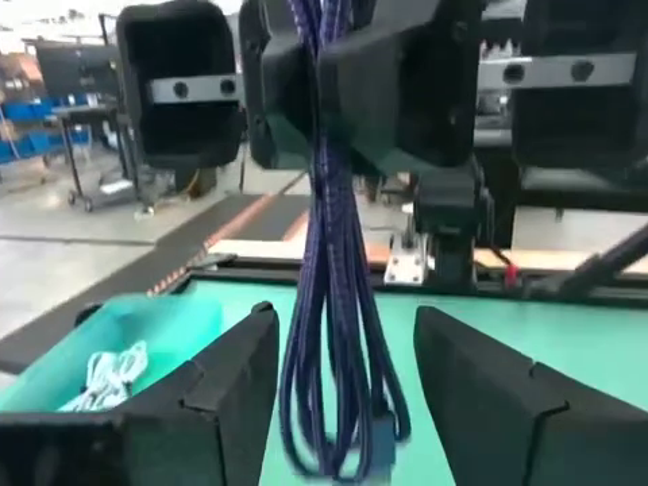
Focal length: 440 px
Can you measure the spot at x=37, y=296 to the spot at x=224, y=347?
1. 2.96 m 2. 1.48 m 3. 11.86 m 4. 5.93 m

1. 2.96 m

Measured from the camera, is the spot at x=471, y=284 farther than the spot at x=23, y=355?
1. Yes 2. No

2. No

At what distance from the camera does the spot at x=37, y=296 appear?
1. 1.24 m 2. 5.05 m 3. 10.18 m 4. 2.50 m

4. 2.50 m

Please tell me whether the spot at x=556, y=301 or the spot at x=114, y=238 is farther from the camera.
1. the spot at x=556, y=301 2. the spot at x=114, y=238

2. the spot at x=114, y=238

